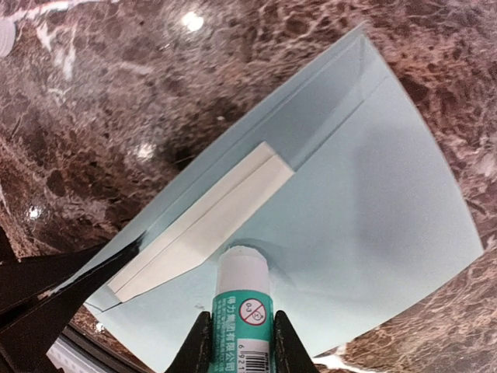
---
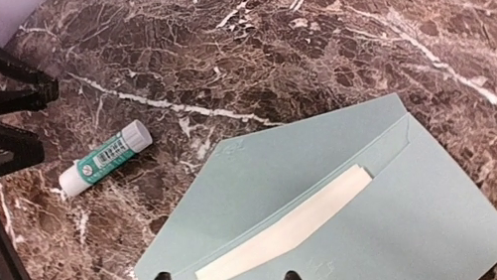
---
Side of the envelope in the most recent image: right.
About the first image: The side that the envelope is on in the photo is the right.
